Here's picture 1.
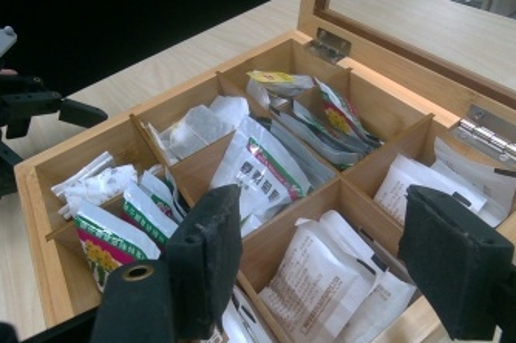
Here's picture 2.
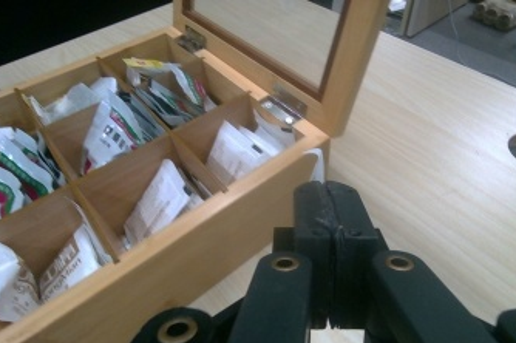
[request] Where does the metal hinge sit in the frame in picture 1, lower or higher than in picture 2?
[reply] higher
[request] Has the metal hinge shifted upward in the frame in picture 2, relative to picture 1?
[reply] no
